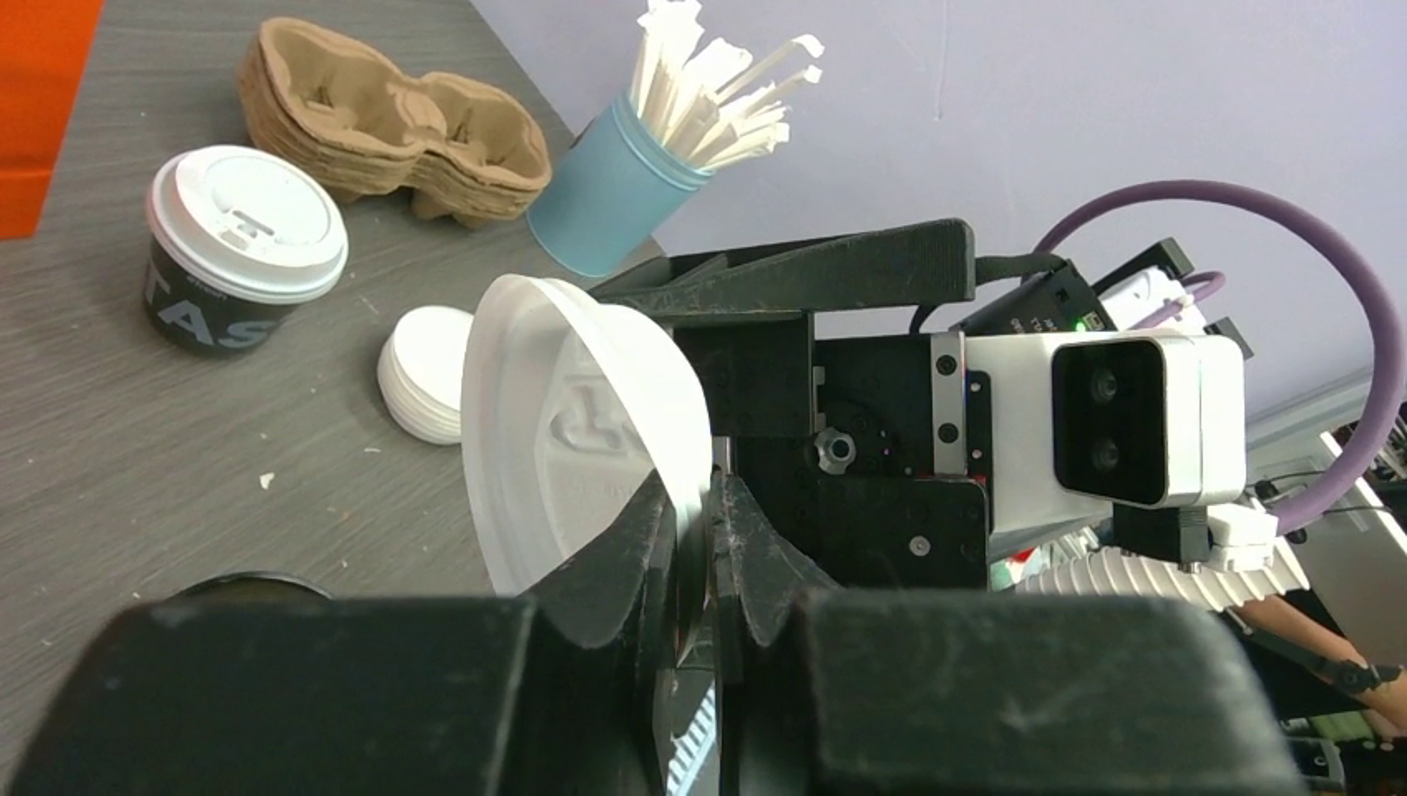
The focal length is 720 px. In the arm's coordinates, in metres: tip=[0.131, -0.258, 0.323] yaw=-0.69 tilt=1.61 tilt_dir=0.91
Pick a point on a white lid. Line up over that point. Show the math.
White lid: pixel (241, 214)
Where the gripper would land: (228, 793)
Error right in the picture ~ -0.117 m
Error up in the picture ~ 0.217 m
Picture right, in the arm's axes = (cos(yaw), sin(yaw)) = (cos(-0.69), sin(-0.69)) = (0.771, -0.637)
Picture up, in the arm's axes = (-sin(yaw), cos(yaw)) = (0.637, 0.771)
Move = error right * picture right + error up * picture up = -0.117 * (0.771, -0.637) + 0.217 * (0.637, 0.771) = (0.048, 0.242) m
Target = tip + move = (0.131, -0.258) + (0.048, 0.242) = (0.179, -0.016) m
Distance to move = sqrt(0.048**2 + 0.242**2) = 0.247 m
Already lined up (within 0.02 m)? 0.247 >= 0.02, so no
